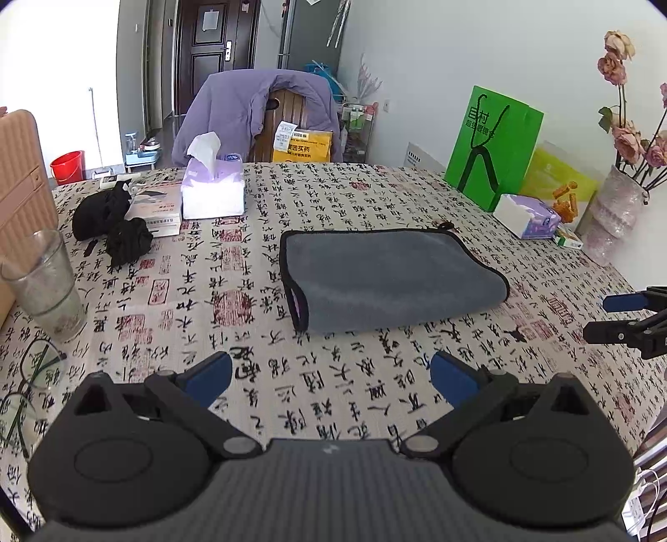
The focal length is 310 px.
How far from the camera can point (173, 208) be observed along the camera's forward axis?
44.1cm

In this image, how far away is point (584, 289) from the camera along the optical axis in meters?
0.485

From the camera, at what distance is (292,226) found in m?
0.487

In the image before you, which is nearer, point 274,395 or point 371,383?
point 274,395

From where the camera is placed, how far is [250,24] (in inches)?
129.47

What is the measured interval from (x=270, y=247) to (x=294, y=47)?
2.929 m

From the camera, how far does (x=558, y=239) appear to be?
604 millimetres

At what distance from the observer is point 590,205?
0.596 metres

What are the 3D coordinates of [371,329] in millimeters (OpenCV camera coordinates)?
(46, 57, 344)

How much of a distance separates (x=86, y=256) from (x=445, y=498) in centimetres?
51.2

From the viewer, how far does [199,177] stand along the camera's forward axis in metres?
0.437

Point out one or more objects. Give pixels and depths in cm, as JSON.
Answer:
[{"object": "towel", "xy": [388, 279], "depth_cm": 40.3}]

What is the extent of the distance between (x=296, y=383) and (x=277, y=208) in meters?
0.331

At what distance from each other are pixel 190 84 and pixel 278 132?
4.120 m

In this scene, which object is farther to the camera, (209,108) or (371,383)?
(209,108)

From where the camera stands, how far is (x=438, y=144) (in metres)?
1.379

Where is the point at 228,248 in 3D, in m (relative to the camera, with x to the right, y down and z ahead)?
(-0.145, -0.041, 0.422)

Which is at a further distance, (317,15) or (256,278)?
(317,15)
